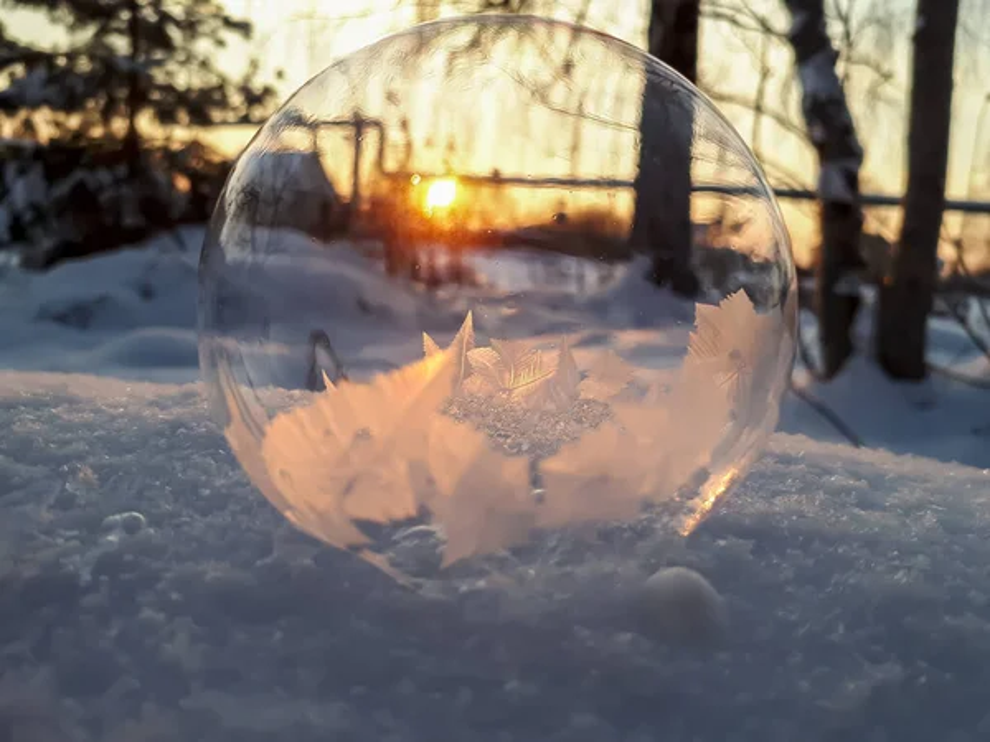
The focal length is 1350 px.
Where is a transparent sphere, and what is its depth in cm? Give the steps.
Position in the image: (497, 299)
Edges: (200, 333), (789, 259)
Span in pixels = sqrt((789 - 200)^2 + (333 - 259)^2) = 594 px
Actual span: about 10.0 cm
Depth = focal length * actual span / span in pixels = 1350 * 10.0 / 594 = 22.7 cm
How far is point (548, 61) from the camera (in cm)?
22.7
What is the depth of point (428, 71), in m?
0.225
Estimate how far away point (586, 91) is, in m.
0.226
